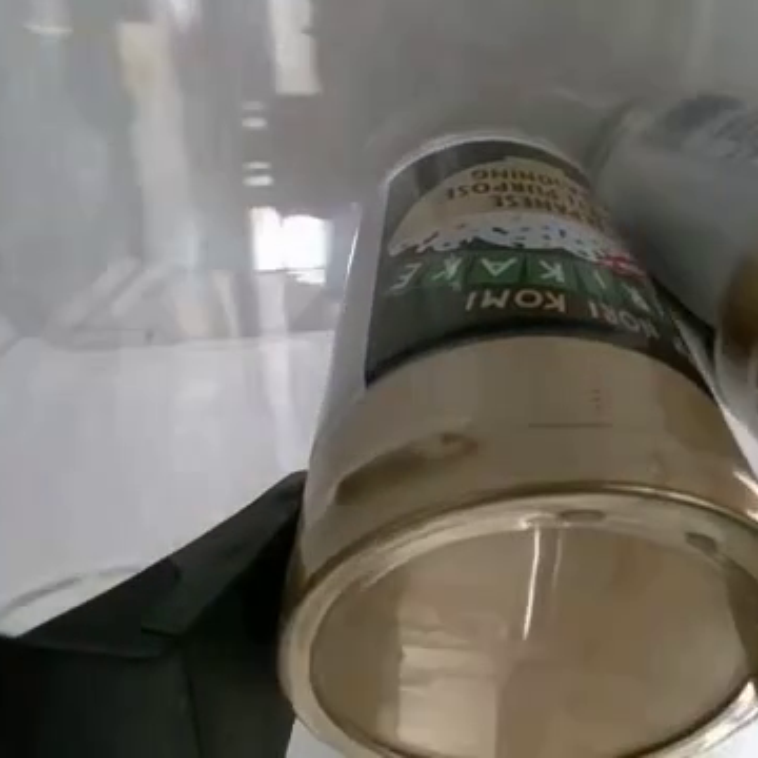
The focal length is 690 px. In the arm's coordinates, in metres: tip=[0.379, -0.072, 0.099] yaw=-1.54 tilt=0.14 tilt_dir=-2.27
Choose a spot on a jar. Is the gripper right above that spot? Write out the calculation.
Jar: at (540, 569)
Where the gripper would land: (519, 495)
Gap right in the image ≈ -0.005 m (as if seen from straight overhead; perspective puts the point's pixel right of the landing spot)
Gap up in the image ≈ 0.017 m (as if seen from straight overhead; perspective puts the point's pixel below the landing spot)
Image right, in the arm's axes = (cos(yaw), sin(yaw)) = (cos(-1.54), sin(-1.54)) = (0.031, -1.000)
Image up, in the arm's axes = (-sin(yaw), cos(yaw)) = (1.000, 0.031)
Move = gap right · image right + gap up · image up = -0.005 · (0.031, -1.000) + 0.017 · (1.000, 0.031) = (0.017, 0.006) m
Target = tip + move = (0.379, -0.072) + (0.017, 0.006) = (0.396, -0.066) m
Length of the move = √(0.017² + 0.006²) = 0.018 m
Lined up (within 0.02 m)? 0.018 < 0.02, so yes
